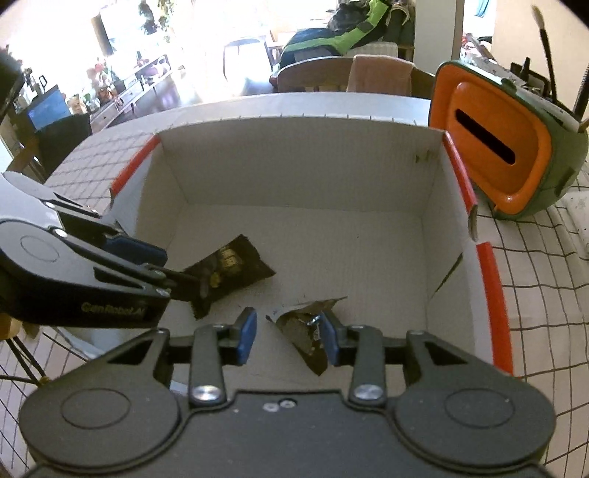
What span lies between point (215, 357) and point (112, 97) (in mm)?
3279

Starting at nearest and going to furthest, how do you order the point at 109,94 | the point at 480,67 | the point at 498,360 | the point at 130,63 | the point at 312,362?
the point at 498,360 < the point at 312,362 < the point at 480,67 < the point at 109,94 < the point at 130,63

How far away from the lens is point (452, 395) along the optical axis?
5.0 centimetres

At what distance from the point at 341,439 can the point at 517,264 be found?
11.48 inches

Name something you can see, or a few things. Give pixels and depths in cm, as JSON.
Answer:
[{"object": "crumpled dark wrapper", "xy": [303, 331], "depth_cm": 17.9}, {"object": "orange-faced container", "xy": [489, 146], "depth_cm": 22.2}]

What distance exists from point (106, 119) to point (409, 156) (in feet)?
9.99

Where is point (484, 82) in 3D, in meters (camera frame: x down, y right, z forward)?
(-0.172, 0.198, 0.185)

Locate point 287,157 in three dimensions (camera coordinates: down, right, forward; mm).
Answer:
(-86, -2, 242)

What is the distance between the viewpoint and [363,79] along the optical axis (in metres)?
0.56

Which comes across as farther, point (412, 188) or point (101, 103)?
point (101, 103)

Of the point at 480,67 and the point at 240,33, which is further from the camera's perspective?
the point at 240,33

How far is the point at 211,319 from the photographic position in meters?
0.22

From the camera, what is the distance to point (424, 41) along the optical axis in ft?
4.20

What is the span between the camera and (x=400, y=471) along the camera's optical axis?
33 millimetres

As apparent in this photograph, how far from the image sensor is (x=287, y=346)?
0.21 meters

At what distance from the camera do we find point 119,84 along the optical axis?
220.9cm

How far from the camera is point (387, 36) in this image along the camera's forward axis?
1306mm

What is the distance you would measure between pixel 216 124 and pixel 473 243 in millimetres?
227
